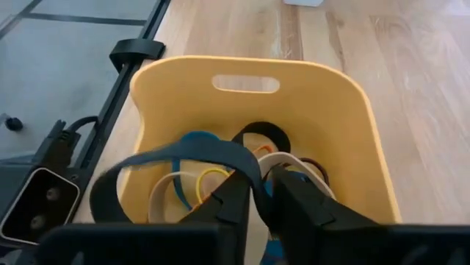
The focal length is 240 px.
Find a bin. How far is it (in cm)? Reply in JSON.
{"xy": [317, 107], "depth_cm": 17.0}
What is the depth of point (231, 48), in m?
0.281
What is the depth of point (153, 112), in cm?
16.7
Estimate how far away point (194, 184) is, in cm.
16.5
